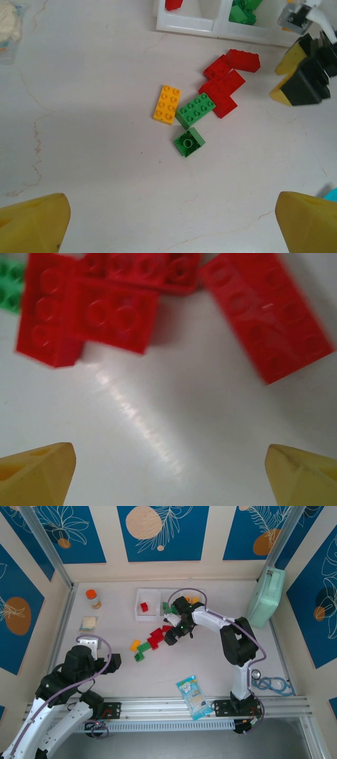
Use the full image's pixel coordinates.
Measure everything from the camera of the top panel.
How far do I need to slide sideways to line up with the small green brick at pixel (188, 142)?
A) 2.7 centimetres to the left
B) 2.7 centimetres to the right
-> B
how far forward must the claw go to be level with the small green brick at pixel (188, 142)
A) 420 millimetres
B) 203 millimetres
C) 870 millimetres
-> B
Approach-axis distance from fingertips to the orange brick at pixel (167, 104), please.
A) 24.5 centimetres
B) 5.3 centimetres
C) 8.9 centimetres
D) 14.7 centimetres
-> A
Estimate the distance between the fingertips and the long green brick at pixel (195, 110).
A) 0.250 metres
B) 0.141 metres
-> A
